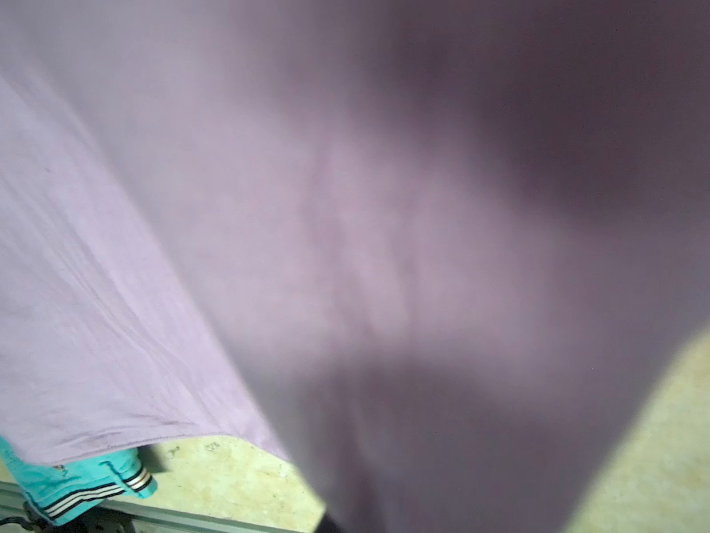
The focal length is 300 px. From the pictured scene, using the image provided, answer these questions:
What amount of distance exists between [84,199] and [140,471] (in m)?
0.284

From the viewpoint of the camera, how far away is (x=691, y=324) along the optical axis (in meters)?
0.154

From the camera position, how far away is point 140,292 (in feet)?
0.680

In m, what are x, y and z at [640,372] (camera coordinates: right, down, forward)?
(0.173, 0.060, 0.166)

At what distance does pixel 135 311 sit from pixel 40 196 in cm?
8.5

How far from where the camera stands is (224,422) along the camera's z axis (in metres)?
0.228

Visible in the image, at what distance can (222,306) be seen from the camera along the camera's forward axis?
19.4 cm

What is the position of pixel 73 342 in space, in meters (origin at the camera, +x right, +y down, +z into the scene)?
(-0.203, 0.051, 0.237)

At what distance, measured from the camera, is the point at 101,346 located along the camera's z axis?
0.763 feet

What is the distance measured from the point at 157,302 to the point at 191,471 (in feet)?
0.771

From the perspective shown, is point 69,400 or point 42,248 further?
point 69,400

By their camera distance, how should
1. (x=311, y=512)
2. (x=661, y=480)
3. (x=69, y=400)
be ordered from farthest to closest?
(x=311, y=512), (x=69, y=400), (x=661, y=480)

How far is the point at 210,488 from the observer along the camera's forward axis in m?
0.339

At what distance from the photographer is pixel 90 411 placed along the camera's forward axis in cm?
26.5

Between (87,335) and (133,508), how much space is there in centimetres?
30.1

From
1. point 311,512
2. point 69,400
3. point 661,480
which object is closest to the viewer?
point 661,480

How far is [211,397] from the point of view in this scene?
22.2cm

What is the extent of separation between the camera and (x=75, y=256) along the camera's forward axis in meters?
0.210

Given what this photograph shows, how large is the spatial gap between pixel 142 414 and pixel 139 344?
70mm

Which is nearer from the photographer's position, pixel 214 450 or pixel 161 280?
pixel 161 280

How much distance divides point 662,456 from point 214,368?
0.982 ft

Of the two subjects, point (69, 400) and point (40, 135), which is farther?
point (69, 400)

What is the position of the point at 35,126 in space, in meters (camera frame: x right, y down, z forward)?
(-0.195, -0.080, 0.202)
